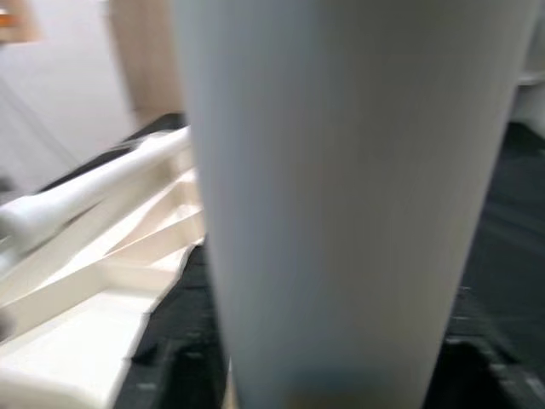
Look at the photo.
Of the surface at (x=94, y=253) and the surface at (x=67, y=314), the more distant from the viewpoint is the surface at (x=94, y=253).
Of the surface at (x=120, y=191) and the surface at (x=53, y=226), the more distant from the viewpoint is the surface at (x=120, y=191).
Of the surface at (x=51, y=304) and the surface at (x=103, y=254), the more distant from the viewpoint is the surface at (x=103, y=254).
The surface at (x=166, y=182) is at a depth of 18.7 inches.
